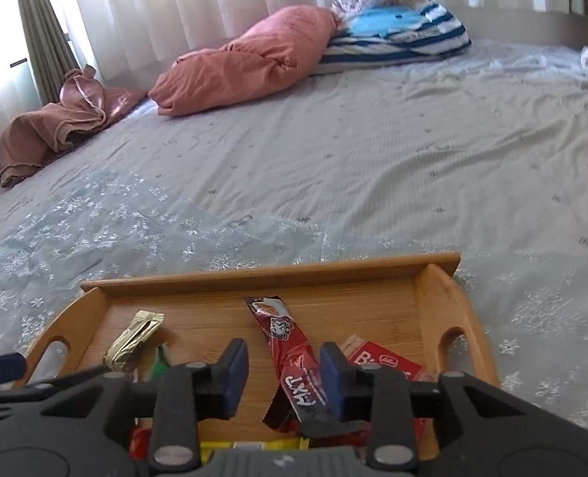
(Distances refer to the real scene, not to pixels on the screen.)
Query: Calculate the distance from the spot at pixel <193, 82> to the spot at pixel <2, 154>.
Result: roughly 0.734 m
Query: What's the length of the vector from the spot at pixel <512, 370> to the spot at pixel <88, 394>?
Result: roughly 0.248 m
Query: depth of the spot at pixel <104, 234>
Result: roughly 0.485 m
